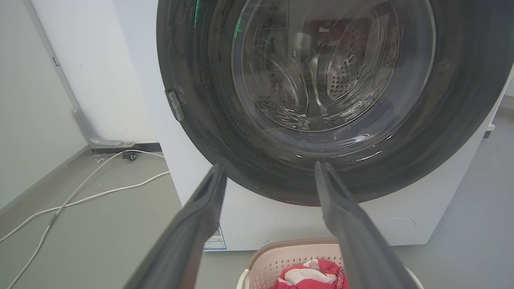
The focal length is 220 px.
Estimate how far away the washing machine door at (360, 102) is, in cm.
32.5
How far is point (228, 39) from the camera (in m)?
0.314
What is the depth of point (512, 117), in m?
1.238
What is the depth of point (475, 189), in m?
0.773
